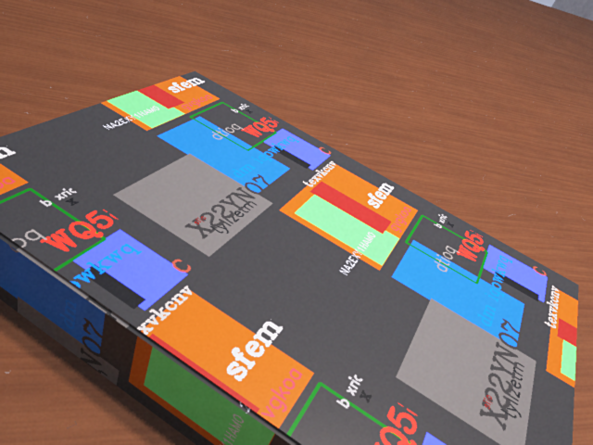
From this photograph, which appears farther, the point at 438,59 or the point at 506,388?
the point at 438,59

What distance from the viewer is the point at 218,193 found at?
183mm

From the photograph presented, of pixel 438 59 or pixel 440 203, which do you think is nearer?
pixel 440 203

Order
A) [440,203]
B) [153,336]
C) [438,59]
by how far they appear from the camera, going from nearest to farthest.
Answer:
[153,336]
[440,203]
[438,59]

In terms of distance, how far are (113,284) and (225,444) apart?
0.169 ft

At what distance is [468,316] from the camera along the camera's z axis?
0.17 meters

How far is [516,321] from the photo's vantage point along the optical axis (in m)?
0.18

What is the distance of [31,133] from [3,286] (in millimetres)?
56

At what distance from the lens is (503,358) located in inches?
6.44

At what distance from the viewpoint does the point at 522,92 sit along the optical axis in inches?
19.97

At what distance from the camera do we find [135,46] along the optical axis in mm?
315

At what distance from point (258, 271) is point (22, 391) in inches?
2.83

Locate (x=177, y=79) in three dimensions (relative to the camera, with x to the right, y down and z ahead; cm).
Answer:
(-5.6, -6.7, 24.0)

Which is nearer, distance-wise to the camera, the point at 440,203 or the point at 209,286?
the point at 209,286

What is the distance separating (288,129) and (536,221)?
16.7 centimetres

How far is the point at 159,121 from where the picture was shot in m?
0.21

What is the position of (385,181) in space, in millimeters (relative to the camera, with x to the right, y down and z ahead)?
(40, -18, 228)

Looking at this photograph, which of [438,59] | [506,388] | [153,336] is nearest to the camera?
[153,336]

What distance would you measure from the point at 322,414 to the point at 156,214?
0.265ft

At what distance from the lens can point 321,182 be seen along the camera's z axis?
210 millimetres

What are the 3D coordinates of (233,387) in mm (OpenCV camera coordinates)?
(-15, 40, 125)

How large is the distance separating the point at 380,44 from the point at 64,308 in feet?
1.37

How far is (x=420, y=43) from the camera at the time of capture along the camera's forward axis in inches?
20.80
